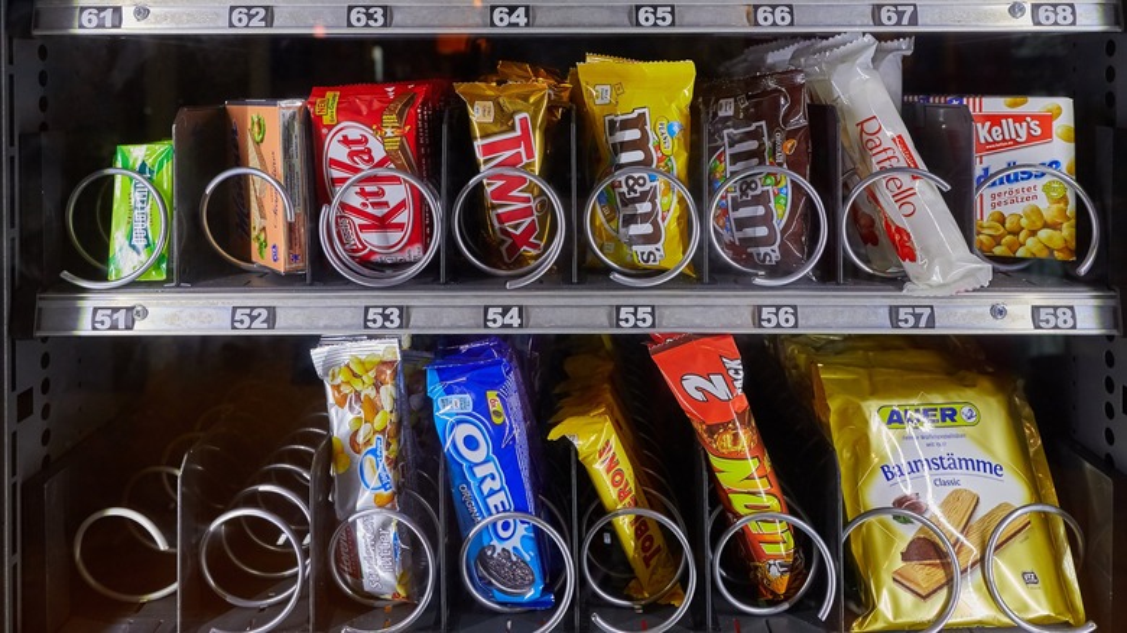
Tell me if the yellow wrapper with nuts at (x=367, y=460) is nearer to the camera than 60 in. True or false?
true
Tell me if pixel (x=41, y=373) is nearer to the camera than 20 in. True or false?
false
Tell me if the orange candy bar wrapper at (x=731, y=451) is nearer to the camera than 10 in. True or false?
false
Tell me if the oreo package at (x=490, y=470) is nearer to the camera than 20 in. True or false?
false
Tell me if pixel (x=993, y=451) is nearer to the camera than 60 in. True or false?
true
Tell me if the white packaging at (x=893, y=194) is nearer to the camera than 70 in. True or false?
true
